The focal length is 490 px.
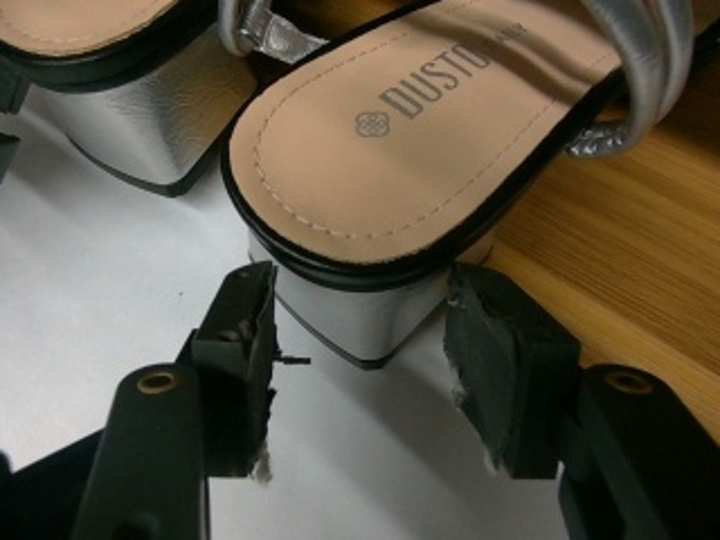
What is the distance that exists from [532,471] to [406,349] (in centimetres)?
6.5

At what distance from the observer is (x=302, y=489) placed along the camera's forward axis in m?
0.127

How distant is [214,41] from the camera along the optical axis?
0.447 ft

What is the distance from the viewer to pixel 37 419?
0.136 meters

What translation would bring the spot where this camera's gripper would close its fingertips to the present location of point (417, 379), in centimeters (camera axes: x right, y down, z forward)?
(1.6, 2.1, 2.3)

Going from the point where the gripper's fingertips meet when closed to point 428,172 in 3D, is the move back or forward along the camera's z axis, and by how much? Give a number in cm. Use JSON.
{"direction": "back", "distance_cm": 3.1}

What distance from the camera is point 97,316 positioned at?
0.146 m

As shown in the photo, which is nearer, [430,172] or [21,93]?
[430,172]

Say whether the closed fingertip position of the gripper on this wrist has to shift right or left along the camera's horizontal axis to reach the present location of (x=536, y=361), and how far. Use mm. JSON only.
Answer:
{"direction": "right", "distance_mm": 25}

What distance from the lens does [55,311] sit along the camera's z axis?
147 mm

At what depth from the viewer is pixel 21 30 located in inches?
4.38

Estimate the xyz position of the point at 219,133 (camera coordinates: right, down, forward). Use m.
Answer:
(-0.046, -0.045, 0.156)

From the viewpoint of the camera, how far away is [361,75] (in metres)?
0.092

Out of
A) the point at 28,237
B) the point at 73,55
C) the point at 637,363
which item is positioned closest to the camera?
the point at 73,55

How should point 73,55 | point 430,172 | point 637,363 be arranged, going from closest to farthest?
1. point 430,172
2. point 73,55
3. point 637,363

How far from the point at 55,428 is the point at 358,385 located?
0.090m

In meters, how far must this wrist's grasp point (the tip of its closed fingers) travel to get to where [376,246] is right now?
0.041

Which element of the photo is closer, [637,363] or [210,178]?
[637,363]

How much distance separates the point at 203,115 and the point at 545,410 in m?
0.125

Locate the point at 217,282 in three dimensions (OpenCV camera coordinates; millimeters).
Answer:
(-44, 4, 148)

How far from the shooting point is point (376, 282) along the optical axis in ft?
0.242

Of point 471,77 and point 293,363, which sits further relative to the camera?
point 293,363

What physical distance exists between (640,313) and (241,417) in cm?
11.2

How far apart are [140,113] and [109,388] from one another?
0.080 m

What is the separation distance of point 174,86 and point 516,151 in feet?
0.308

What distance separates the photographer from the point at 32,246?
15.6 centimetres

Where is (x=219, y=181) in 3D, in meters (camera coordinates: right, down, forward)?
(-0.047, -0.030, 0.160)
